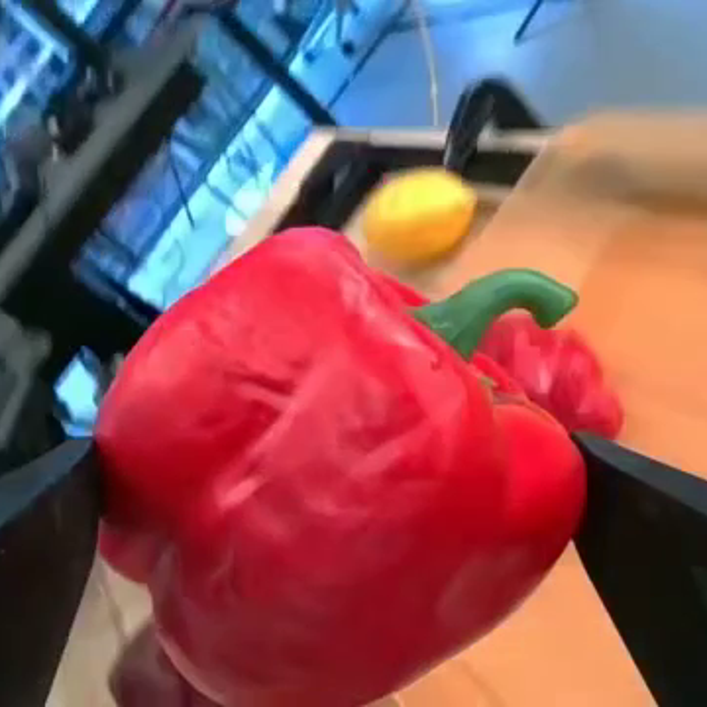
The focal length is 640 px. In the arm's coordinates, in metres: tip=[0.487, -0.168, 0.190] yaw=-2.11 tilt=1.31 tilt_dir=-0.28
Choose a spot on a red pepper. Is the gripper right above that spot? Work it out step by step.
Red pepper: pixel (330, 499)
Where the gripper would land: (348, 465)
Gap right in the picture ≈ 0.007 m (measured in the arm's xy plane; from this camera angle, the point appears left of the landing spot)
Gap up in the picture ≈ -0.018 m
Picture right, in the arm's axes = (cos(yaw), sin(yaw)) = (cos(-2.11), sin(-2.11)) = (-0.513, -0.858)
Picture up, in the arm's axes = (-sin(yaw), cos(yaw)) = (0.858, -0.513)
Move = gap right × picture right + gap up × picture up = 0.007 × (-0.513, -0.858) + (-0.018) × (0.858, -0.513) = (-0.019, 0.003) m
Goal = tip + move = (0.487, -0.168) + (-0.019, 0.003) = (0.468, -0.165) m
Length of the move = √((-0.019)² + 0.003²) = 0.019 m
Lined up (within 0.02 m)? 0.019 < 0.02, so yes
